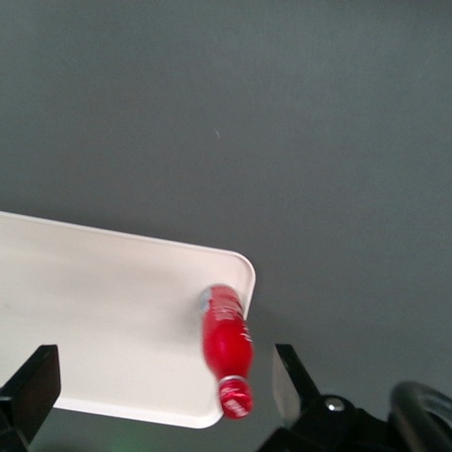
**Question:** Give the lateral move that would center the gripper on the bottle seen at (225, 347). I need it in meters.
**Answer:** 0.046 meters to the right

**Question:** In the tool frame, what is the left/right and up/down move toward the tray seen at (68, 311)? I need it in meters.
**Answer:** 0.144 meters to the left / 0.097 meters down

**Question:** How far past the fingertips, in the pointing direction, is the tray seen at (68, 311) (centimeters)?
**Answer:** 30.6 centimeters

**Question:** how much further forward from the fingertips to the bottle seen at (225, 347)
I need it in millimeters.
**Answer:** 176 millimeters

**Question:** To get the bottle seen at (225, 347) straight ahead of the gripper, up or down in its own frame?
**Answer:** down

